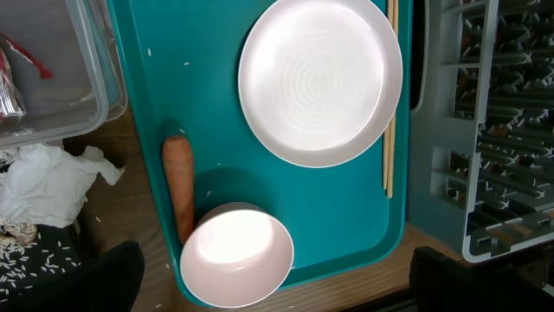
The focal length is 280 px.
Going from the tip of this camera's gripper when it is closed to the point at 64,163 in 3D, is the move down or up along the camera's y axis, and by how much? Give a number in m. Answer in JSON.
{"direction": "up", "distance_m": 0.028}

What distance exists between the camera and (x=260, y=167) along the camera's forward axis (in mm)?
324

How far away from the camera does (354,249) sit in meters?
0.393

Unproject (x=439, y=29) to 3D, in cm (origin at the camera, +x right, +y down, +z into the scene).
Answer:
(16.5, -12.9, 28.4)

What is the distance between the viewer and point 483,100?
0.257 meters

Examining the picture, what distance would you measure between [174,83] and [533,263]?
61.3 centimetres

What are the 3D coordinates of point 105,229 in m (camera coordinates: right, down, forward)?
(-0.188, 0.079, 0.304)

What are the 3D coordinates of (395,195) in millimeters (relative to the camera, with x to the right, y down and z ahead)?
(159, 52, 378)

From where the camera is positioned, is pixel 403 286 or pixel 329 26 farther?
pixel 403 286

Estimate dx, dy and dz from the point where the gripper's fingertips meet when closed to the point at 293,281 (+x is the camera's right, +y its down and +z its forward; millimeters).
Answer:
(23, 130, 273)

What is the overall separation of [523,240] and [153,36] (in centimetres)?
46.6

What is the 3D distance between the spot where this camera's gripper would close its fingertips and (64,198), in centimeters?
22.1

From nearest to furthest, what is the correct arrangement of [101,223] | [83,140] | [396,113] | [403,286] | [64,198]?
[64,198], [83,140], [101,223], [396,113], [403,286]

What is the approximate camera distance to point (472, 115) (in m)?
0.270

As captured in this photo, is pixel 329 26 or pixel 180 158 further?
pixel 329 26

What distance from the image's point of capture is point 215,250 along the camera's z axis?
1.069 ft

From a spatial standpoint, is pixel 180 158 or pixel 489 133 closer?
pixel 180 158

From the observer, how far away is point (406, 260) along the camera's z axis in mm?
426

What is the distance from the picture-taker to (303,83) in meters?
0.309

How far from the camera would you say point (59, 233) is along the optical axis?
0.948 feet

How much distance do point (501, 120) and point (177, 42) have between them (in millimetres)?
411

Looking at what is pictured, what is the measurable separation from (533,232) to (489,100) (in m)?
0.174

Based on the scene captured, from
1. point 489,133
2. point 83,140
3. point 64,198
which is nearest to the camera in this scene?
point 64,198

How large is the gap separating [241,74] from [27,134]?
0.178 metres

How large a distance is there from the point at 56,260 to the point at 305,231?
0.280m

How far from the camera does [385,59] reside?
1.055 feet

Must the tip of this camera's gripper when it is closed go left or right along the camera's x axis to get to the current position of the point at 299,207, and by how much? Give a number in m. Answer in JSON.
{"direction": "right", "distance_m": 0.029}
